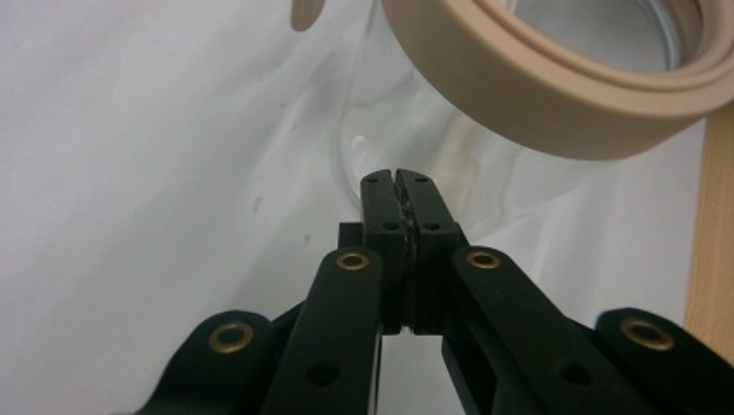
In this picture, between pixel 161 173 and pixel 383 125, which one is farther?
pixel 383 125

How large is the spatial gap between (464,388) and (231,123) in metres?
0.12

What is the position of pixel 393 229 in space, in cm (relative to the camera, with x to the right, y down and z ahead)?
(0.6, 0.5, 8.8)

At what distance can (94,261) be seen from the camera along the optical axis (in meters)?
0.12

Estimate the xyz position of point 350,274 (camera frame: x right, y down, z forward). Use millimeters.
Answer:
(-3, 13, 72)

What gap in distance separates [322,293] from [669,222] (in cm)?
18.6

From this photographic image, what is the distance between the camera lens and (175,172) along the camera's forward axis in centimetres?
13.6

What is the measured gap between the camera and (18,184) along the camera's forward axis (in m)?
0.12

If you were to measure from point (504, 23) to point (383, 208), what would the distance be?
0.162 feet

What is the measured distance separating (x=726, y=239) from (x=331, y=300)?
0.691 feet

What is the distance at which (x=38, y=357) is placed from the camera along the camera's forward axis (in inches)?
4.25

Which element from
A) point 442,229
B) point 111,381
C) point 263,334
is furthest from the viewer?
point 111,381

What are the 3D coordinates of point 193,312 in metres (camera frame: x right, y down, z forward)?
(-0.056, 0.034, 0.121)

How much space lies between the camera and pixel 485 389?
2.69 inches

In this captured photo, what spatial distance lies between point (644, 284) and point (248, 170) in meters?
0.17

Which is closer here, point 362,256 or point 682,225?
point 362,256

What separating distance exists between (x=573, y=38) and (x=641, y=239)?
0.14 m

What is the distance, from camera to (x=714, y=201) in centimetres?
18.5

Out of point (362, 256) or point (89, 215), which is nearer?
point (362, 256)

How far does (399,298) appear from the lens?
0.277ft

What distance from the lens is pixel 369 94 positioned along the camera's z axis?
0.17m

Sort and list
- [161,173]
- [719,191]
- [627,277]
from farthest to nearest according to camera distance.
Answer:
[719,191], [627,277], [161,173]

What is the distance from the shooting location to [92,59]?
144mm
